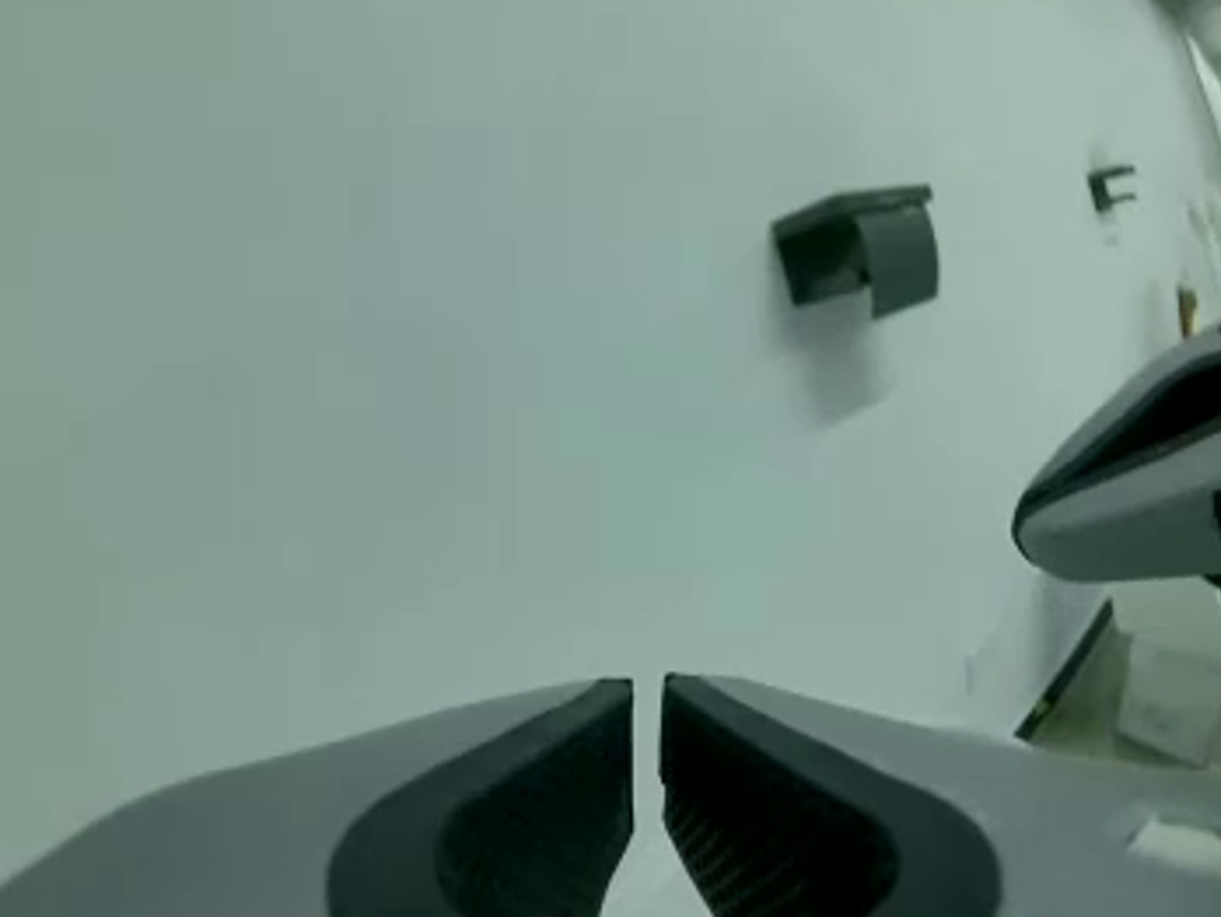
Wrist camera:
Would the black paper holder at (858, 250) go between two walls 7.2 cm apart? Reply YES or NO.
NO
